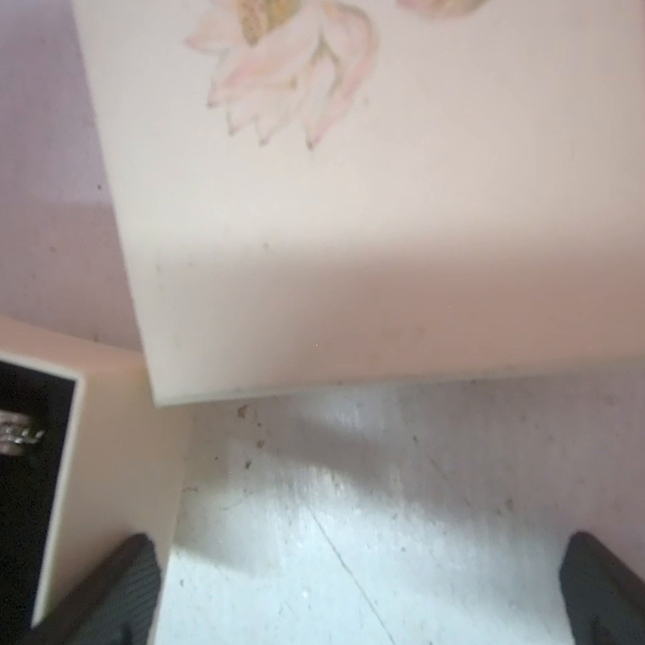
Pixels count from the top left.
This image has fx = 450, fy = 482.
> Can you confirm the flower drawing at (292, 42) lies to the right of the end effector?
no
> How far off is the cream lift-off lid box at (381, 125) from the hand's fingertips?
It's 8.1 cm.
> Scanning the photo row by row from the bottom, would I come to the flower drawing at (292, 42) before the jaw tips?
No.
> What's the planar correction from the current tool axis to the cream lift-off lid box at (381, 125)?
It's 0.3 cm to the right and 8.0 cm up.
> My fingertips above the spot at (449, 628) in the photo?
Yes.
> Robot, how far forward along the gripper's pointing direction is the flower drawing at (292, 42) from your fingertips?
2.1 cm in the pointing direction.
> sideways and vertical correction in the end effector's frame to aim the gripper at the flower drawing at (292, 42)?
In the gripper's own frame, pointing the fingers straight at the flower drawing at (292, 42) calls for a shift of 1.2 cm to the left and 9.1 cm up.
